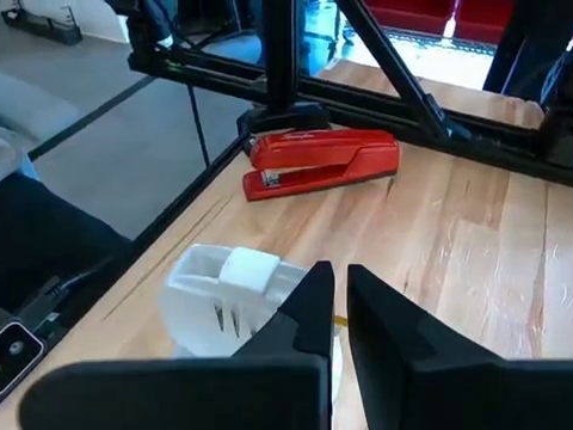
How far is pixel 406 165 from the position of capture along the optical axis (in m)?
0.473

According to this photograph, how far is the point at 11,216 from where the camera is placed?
0.558 metres

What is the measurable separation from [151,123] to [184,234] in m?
1.749

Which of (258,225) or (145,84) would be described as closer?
(258,225)

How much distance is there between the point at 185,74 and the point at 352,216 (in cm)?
38.3

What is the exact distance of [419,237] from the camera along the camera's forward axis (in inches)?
15.48

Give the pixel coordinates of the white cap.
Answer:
(250,269)

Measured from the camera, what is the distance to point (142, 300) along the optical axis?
0.353 meters

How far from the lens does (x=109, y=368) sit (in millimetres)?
36

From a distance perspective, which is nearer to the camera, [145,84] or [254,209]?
[254,209]

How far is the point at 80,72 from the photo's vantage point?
2.386 metres

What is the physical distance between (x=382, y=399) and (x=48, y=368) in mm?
330

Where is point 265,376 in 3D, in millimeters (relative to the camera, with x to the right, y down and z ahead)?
(-2, 15, 35)

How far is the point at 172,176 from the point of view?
1709 mm

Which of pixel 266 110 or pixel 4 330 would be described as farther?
pixel 266 110

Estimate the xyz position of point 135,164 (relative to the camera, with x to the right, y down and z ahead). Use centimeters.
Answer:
(-67.6, -22.9, 176.8)

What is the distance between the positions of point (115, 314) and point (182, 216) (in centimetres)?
12.5

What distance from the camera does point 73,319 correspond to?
339 mm
